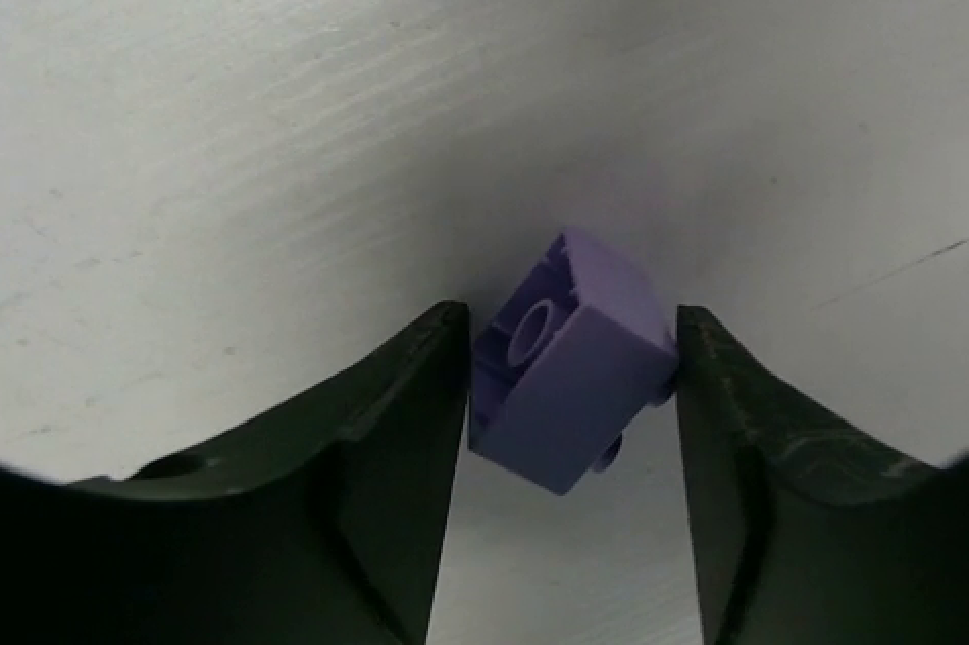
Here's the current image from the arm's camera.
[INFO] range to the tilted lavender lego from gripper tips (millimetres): 21
